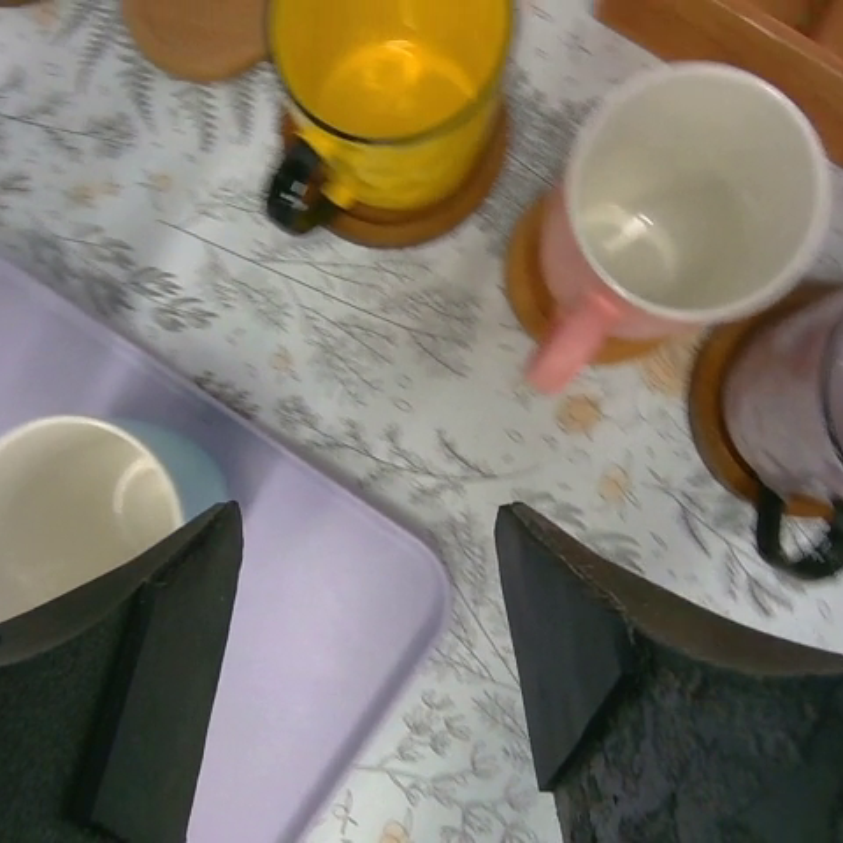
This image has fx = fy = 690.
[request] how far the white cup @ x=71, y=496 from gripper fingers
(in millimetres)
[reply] about 200 millimetres
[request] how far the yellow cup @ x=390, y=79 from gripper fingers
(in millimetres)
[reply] about 245 millimetres
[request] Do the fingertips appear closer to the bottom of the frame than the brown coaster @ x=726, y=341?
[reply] yes
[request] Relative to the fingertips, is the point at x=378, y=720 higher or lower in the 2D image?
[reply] lower
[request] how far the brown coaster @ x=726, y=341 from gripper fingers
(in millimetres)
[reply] about 239 millimetres
